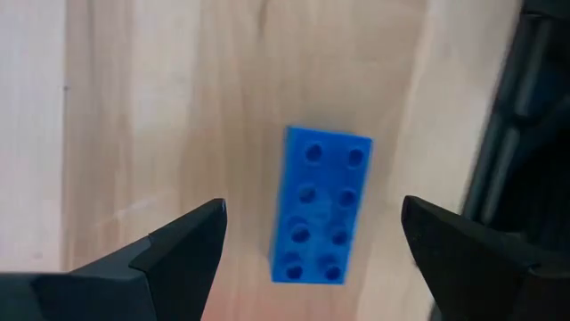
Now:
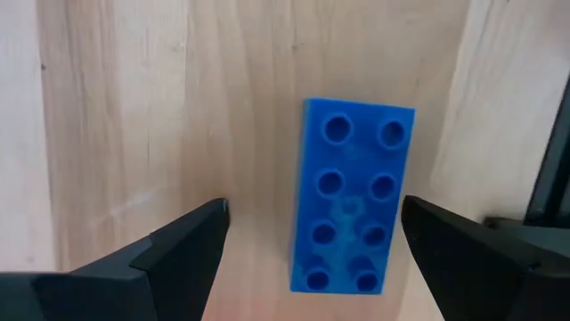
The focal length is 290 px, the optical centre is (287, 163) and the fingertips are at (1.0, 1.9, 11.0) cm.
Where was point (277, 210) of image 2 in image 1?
[261, 215]
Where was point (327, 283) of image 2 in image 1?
[301, 274]
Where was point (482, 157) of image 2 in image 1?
[424, 177]
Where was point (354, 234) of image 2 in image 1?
[324, 236]
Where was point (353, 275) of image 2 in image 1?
[322, 268]
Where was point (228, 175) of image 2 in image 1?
[221, 185]
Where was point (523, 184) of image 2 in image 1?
[453, 198]
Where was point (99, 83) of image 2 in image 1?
[114, 103]
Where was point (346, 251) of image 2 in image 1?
[317, 249]
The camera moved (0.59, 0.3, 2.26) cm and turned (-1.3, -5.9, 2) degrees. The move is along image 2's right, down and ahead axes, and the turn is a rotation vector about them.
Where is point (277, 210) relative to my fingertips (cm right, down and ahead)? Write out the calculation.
In image 1: (261, 215)
Lens distortion: small, but the point shifts too little to triangulate reliably
Estimated depth ≈ 10.8 cm
Right of the camera = (x − centre x) × depth / focal length = (277 − 287) × 10.8 / 290 = -0.4 cm
Down from the camera = (y − centre y) × depth / focal length = (210 − 163) × 10.8 / 290 = 1.8 cm
From the fingertips = (right, down, depth) − fingertips = (-0.4, 1.8, 10.8) − (1.0, 1.9, 11.0) = (-1.4, -0.1, -0.2) cm
Between the fingers? yes
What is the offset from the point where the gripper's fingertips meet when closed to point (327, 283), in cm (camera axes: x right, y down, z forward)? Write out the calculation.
In image 1: (301, 274)
Lens distortion: small
Corrected for the turn = (301, 274) rotated by (1.3, 5.9, -2) degrees = (335, 267)
Parallax in y = 267 − 283 = -16 px
Pixels from centre = 267 − 163 = 104 px
Depth = (focal length × move down − pixels from centre × move ahead) / parallax = (290 × 0.3 − 104 × 2.26) / (-16) = (87 − 235.04) / (-16) = -148.04 / (-16) = 9.3 cm
Right of the camera = (x − centre x) × depth / focal length = (327 − 287) × 9.3 / 290 = 1.3 cm
Down from the camera = (y − centre y) × depth / focal length = (283 − 163) × 9.3 / 290 = 3.8 cm
From the fingertips = (right, down, depth) − fingertips = (1.3, 3.8, 9.3) − (1.0, 1.9, 11.0) = (0.3, 1.9, -1.7) cm
Between the fingers? maybe
